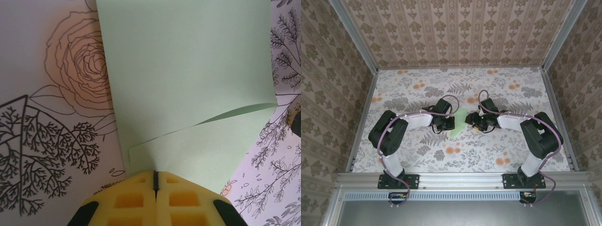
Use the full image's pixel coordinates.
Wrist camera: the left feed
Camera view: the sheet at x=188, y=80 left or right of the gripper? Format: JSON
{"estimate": "right"}
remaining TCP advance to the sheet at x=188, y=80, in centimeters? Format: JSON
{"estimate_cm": 2.1}
